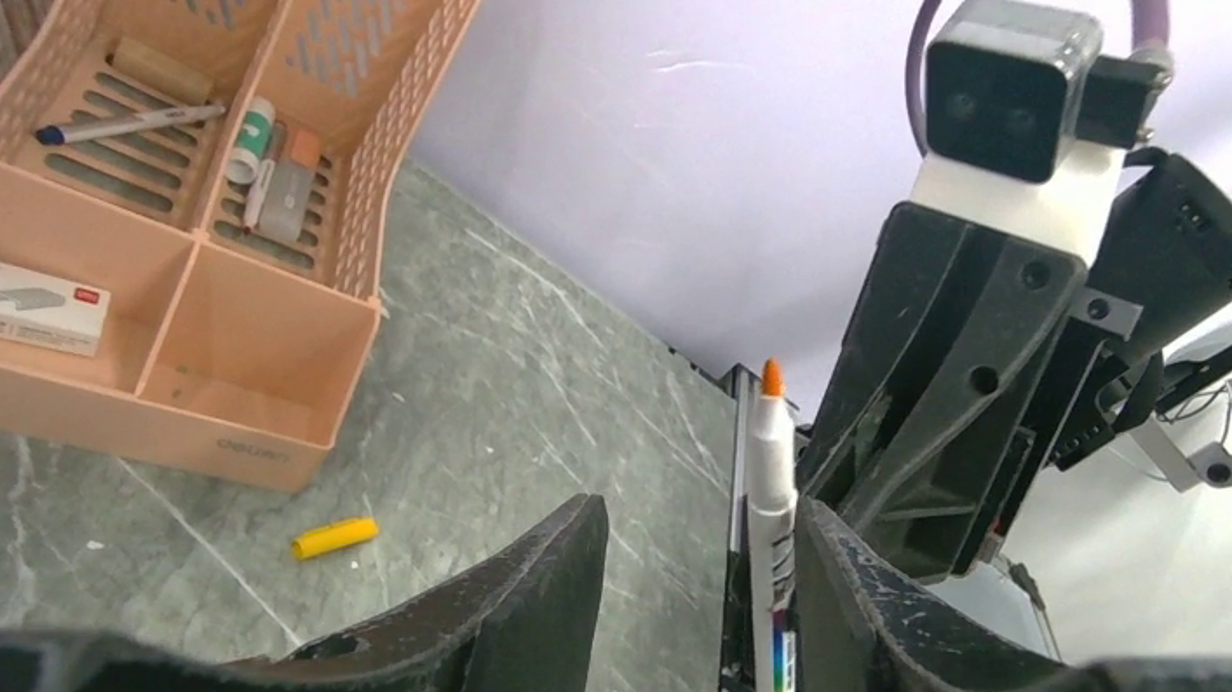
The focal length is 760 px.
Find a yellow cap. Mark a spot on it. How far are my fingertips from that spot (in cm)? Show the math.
Where the fingertips would meet: at (699, 512), depth ≈ 14.9 cm
Yellow cap: at (335, 535), depth ≈ 38.7 cm
Ahead = object depth - fingertip depth = 38.7 - 14.9 = 23.8 cm
Right of the fingertips ≈ -19.8 cm
Down from the fingertips ≈ 4.1 cm
Distance = sqrt(ahead^2 + right^2 + down^2) = sqrt(23.8^2 + (-19.8)^2 + 4.1^2) = 31.2 cm
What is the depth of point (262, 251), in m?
0.473
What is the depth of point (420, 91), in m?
0.463
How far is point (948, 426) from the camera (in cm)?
19.4
